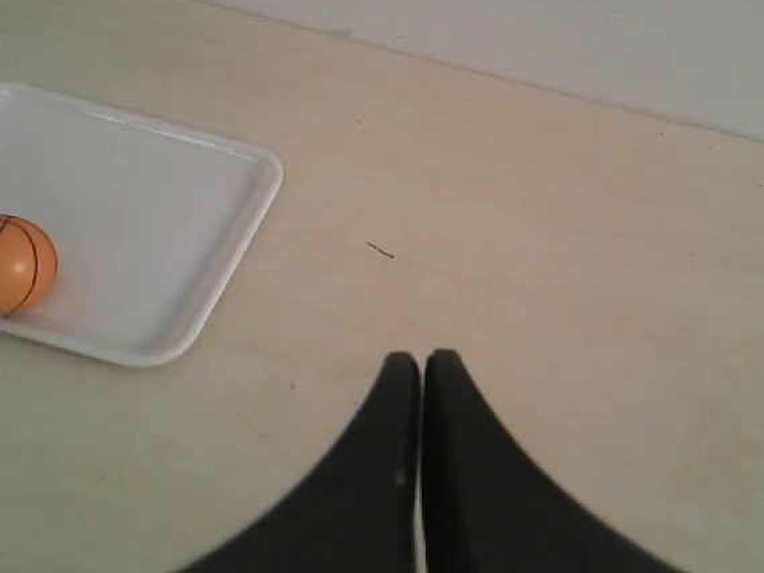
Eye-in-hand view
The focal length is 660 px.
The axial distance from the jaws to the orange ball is 26.9 cm.
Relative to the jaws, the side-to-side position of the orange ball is 23.5 cm to the left.
